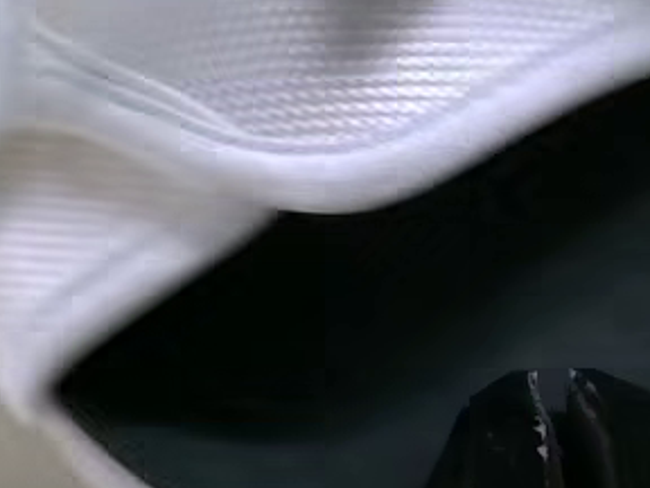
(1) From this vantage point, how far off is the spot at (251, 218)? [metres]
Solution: About 0.091 metres from the camera.
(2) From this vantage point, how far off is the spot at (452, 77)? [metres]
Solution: About 0.087 metres from the camera.
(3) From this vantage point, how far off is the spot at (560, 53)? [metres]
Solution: About 0.085 metres from the camera.
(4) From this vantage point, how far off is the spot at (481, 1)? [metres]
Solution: About 0.087 metres from the camera.
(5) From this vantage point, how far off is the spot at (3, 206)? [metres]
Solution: About 0.103 metres from the camera.
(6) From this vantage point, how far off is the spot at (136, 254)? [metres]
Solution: About 0.095 metres from the camera.
